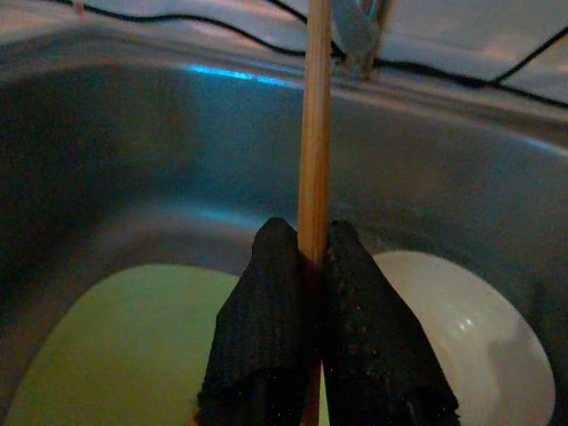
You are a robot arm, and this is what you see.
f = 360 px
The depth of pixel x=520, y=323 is 11.4 inches.
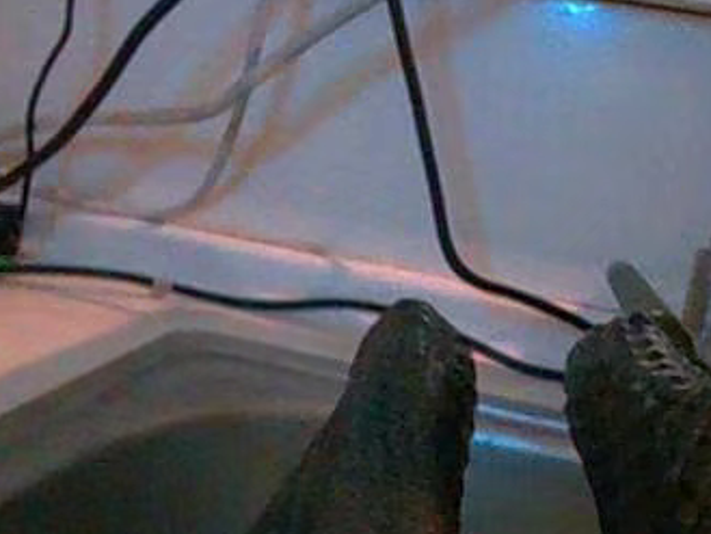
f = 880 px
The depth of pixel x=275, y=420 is 15.6 inches.
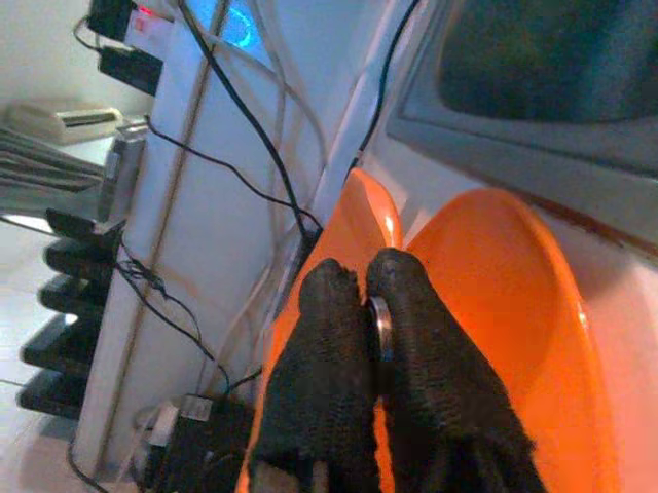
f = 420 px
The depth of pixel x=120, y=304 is 21.4 inches.
